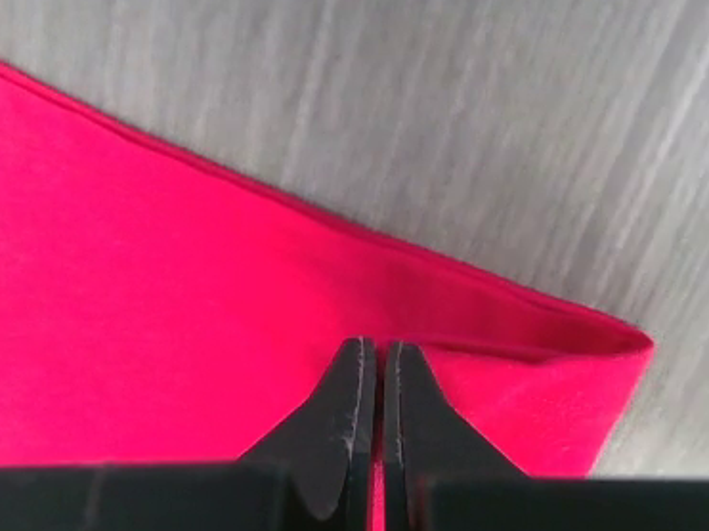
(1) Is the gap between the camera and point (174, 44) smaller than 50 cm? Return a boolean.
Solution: true
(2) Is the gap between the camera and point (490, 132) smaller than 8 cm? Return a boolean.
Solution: false
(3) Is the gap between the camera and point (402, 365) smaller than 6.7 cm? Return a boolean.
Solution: false
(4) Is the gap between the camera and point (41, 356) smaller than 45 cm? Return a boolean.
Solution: true
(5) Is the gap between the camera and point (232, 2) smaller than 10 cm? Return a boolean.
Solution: false
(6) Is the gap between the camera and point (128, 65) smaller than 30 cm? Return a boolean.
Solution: true
